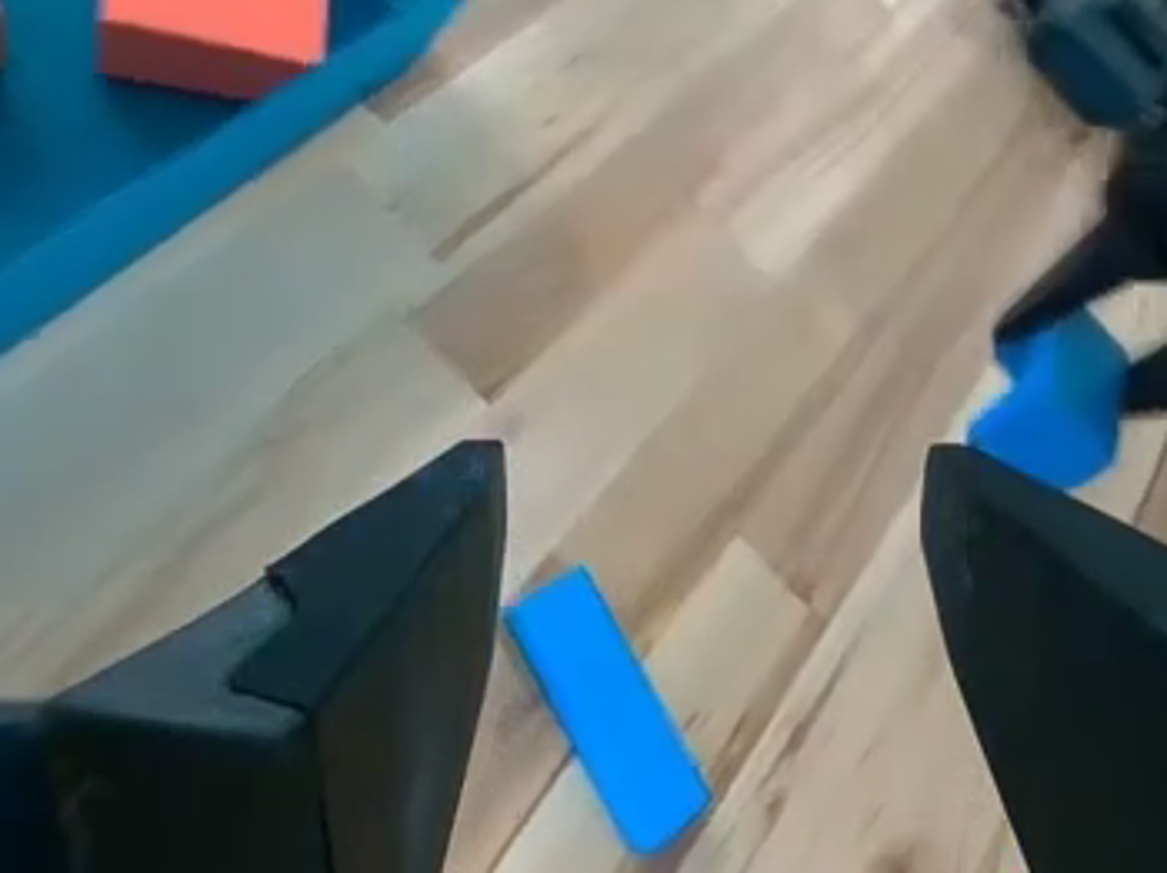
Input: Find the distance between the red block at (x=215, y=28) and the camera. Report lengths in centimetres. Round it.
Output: roughly 31 centimetres
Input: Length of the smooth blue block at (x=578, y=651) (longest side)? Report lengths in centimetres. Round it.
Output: roughly 8 centimetres
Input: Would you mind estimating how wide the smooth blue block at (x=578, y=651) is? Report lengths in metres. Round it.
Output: roughly 0.03 metres
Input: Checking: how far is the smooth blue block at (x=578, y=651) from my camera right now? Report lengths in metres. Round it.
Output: roughly 0.30 metres
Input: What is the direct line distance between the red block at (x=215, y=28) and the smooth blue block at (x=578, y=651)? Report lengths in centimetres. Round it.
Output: roughly 21 centimetres
